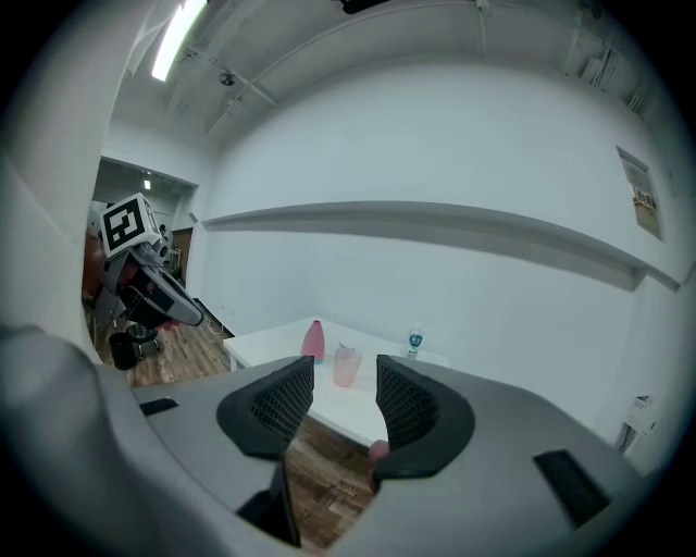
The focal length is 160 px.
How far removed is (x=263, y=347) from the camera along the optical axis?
561mm

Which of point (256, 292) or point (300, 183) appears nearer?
point (300, 183)

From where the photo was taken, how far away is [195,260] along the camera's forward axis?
2.588m

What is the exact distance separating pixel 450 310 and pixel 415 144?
927mm

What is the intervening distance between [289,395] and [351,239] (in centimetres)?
103.9

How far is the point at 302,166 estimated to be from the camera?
113.9 cm

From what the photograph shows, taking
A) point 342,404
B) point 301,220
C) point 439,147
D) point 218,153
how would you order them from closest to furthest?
point 342,404 < point 439,147 < point 301,220 < point 218,153

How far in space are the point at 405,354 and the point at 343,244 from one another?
761 mm

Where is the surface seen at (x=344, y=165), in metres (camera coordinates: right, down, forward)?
(0.001, -0.712, 0.947)

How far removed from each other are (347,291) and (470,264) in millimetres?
726

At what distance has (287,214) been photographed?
4.618 ft

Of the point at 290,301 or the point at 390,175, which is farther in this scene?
the point at 290,301

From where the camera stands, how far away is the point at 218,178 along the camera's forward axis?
227.6 cm

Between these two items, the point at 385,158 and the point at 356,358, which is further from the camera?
the point at 385,158

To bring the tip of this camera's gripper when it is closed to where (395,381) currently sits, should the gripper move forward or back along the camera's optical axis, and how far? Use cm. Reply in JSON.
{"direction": "back", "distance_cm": 2.2}

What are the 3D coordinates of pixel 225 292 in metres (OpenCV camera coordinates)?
(-1.629, 0.219, 1.983)

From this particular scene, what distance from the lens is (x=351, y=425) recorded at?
30.2cm

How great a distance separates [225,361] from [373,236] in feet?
6.135

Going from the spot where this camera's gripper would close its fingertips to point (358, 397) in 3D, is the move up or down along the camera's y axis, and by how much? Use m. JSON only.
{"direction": "down", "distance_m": 0.289}

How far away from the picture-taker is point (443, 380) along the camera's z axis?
0.219 ft

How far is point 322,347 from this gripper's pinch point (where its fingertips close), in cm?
48.6

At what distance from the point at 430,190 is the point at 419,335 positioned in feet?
2.206

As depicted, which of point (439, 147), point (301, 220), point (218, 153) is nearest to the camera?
point (439, 147)

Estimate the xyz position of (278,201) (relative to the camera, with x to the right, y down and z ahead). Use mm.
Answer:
(-537, -615, 1242)

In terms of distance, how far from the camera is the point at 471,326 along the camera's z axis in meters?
0.701

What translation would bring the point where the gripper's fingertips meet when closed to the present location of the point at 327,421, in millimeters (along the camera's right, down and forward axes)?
(-31, 290, 207)

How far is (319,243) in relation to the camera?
1202 millimetres
